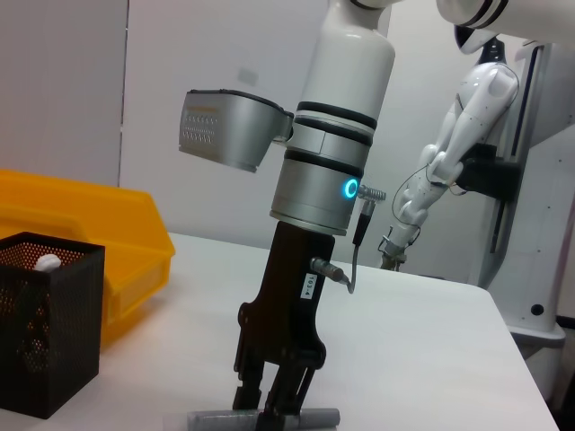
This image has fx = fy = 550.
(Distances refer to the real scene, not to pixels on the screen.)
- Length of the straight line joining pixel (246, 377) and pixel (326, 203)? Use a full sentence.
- A straight line from pixel (246, 377) to pixel (326, 203) would be 0.142 m long.
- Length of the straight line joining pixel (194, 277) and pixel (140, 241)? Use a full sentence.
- A straight line from pixel (194, 277) to pixel (140, 241) would be 0.122 m long.
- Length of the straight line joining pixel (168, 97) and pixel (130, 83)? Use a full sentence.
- A straight line from pixel (168, 97) to pixel (130, 83) would be 0.064 m long.
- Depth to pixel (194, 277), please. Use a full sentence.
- Measured from the camera, pixel (194, 277) is 0.708 m away.
